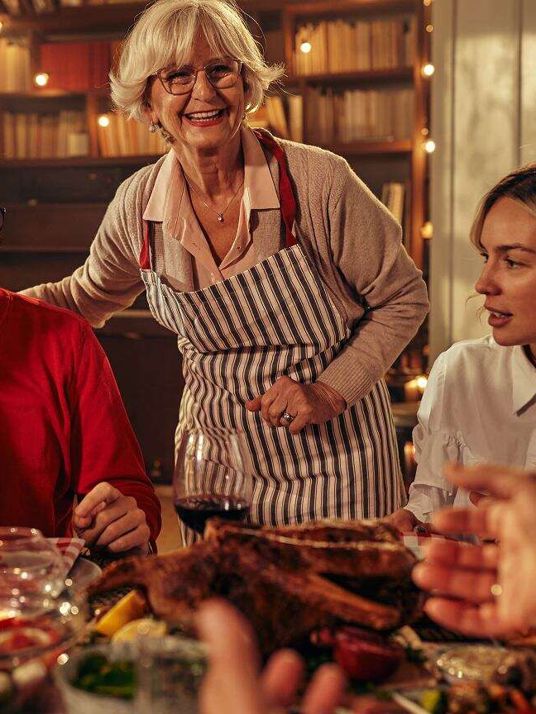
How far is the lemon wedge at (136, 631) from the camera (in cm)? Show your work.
Opposite edges: (111, 637), (168, 628)
True size ≈ 5.9 cm
Size in pixels = √((168 − 111)² + (637 − 628)²) = 58 px
Focal length ≈ 1060 px
Depth = focal length × true size / size in pixels = 1060 × 5.9 / 58 = 107.8 cm
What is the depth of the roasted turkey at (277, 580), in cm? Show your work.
Opposite edges: (90, 587), (420, 589)
True size ≈ 33.8 cm
Size in pixels = √((420 − 90)² + (589 − 587)²) = 330 px
Depth = focal length × true size / size in pixels = 1060 × 33.8 / 330 = 108.6 cm
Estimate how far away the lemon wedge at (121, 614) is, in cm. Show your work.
Opposite edges: (96, 632), (145, 599)
True size ≈ 6.5 cm
Size in pixels = √((145 − 96)² + (632 − 599)²) = 59 px
Depth = focal length × true size / size in pixels = 1060 × 6.5 / 59 = 116.8 cm
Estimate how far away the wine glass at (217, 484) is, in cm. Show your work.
Opposite edges: (193, 427), (192, 542)
True size ≈ 14.2 cm
Size in pixels = √((193 − 192)² + (542 − 427)²) = 115 px
Depth = focal length × true size / size in pixels = 1060 × 14.2 / 115 = 130.9 cm
